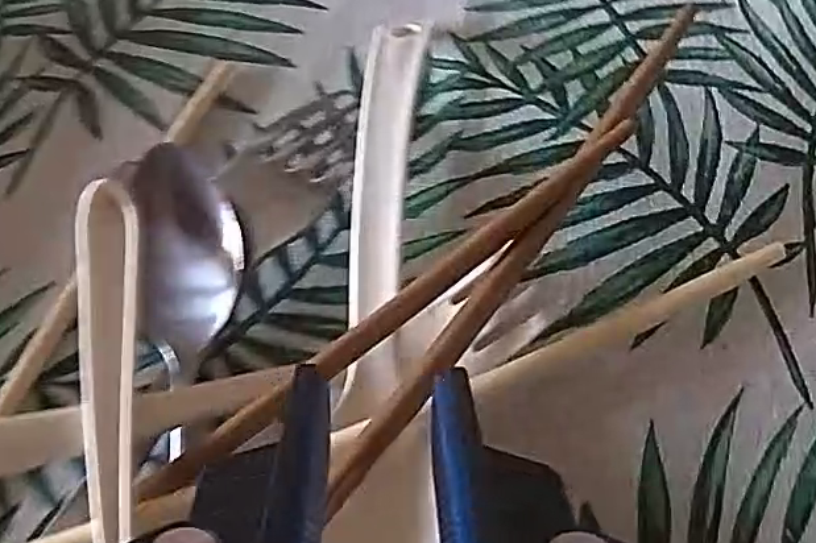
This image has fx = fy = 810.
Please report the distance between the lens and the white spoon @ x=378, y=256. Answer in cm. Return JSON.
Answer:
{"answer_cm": 16.4}
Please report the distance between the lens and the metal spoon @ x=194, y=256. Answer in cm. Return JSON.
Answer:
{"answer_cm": 16.7}
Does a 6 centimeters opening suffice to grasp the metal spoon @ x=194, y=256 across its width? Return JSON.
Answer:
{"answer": true}
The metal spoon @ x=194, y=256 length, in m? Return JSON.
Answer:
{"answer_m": 0.046}
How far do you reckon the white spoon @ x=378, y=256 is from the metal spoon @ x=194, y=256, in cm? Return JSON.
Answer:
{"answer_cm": 3.9}
